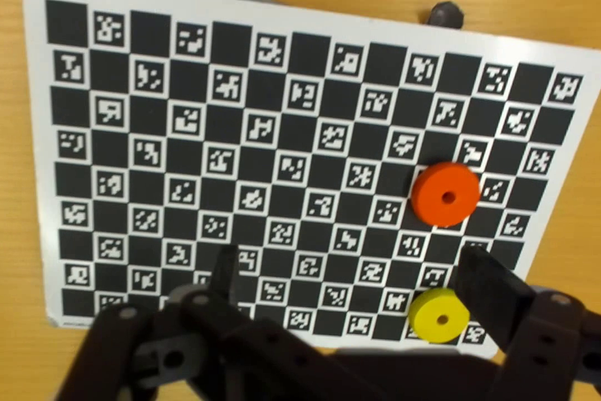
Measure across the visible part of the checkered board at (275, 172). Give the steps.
Real size ≈ 29.9 cm
Edges: (35, 154), (557, 195)
Apparent size = sqrt((557 - 35)^2 + (195 - 154)^2) = 524 px
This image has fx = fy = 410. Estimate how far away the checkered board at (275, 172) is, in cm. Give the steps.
Distance from the camera = focal length * real size / apparent size = 410 * 29.9 / 524 = 23.4 cm
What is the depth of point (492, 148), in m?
0.230
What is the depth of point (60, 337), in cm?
27.1
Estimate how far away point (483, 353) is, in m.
0.282
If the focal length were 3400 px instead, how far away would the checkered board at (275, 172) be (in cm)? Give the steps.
Distance from the camera = focal length * real size / apparent size = 3400 * 29.9 / 524 = 194.0 cm
